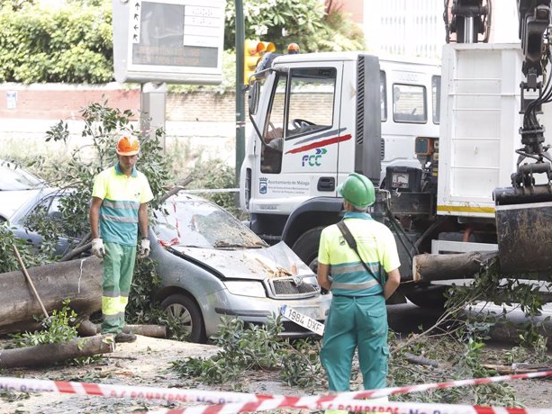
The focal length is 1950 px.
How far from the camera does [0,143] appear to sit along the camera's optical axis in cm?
5234

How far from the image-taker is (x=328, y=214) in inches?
809

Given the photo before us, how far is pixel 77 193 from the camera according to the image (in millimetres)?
19296

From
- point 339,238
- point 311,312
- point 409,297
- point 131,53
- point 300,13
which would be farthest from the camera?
point 300,13

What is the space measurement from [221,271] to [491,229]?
287 cm

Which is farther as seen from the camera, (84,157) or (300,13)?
(300,13)

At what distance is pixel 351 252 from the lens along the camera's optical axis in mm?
11682

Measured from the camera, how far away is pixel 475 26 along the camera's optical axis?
20.0 meters

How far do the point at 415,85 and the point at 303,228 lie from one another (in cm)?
233

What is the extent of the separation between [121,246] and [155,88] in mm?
16175

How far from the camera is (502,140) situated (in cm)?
1820

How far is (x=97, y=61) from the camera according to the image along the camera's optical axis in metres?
54.1

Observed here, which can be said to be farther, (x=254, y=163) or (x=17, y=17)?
(x=17, y=17)

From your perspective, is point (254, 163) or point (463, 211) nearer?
point (463, 211)

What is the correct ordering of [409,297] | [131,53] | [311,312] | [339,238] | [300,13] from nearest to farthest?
[339,238], [311,312], [409,297], [131,53], [300,13]

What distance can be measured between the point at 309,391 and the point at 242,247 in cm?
489

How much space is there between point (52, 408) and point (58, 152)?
3369 centimetres

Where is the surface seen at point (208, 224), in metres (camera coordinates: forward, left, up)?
(19.74, 0.68, -0.18)

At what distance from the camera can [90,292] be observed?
16959 mm

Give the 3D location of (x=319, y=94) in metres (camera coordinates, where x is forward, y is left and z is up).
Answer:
(20.88, -0.46, 1.20)

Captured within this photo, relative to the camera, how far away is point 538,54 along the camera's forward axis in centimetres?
1506

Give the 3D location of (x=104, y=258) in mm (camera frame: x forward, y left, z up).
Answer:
(16814, 1477, -447)

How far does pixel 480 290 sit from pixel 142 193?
336 cm
